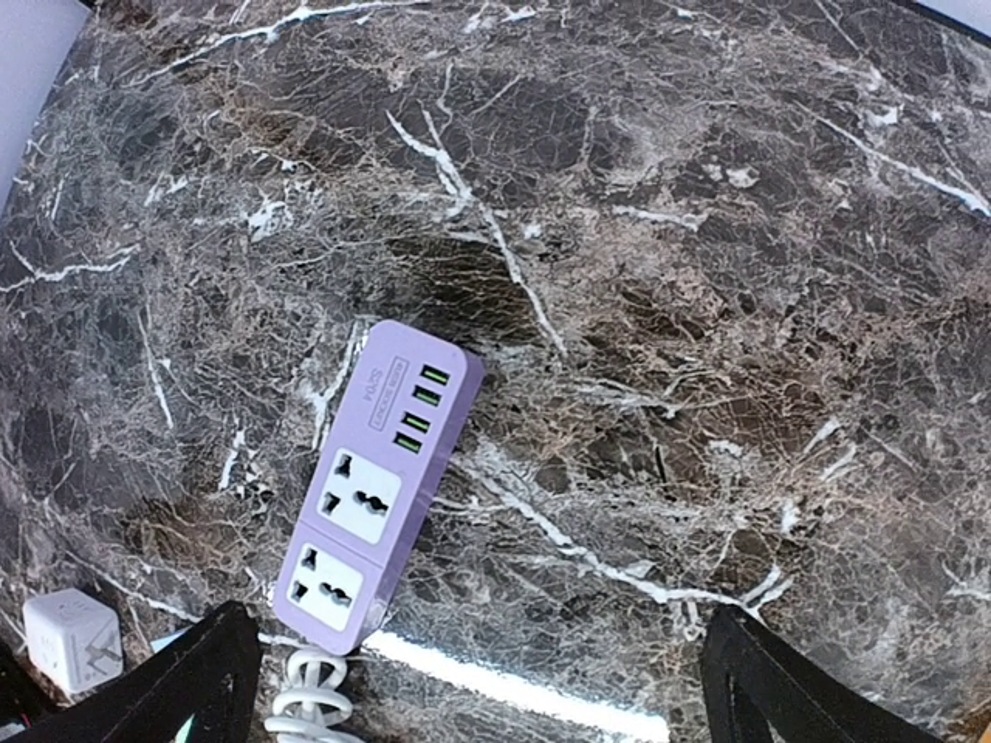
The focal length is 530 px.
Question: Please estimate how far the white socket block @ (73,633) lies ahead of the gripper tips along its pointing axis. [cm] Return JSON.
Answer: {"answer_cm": 8.9}

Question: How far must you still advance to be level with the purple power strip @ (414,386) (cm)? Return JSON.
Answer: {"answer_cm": 13.9}

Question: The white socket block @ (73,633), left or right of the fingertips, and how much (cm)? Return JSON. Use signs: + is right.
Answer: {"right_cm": -27.2}

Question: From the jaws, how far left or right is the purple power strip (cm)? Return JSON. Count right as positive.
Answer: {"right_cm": -2.9}

